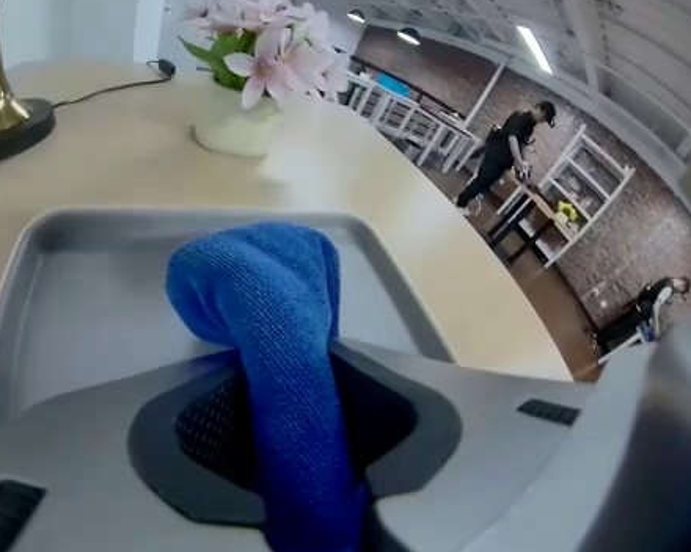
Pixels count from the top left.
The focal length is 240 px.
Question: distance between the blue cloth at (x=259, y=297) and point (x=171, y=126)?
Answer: 30.1cm

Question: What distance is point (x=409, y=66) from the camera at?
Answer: 433.6cm

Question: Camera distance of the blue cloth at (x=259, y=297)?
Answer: 8.8cm

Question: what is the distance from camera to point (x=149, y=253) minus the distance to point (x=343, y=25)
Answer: -371.7cm

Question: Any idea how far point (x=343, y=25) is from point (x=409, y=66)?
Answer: 190.5cm

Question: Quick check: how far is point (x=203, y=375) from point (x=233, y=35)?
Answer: 28.1cm

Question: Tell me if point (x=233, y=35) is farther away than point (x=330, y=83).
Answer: No

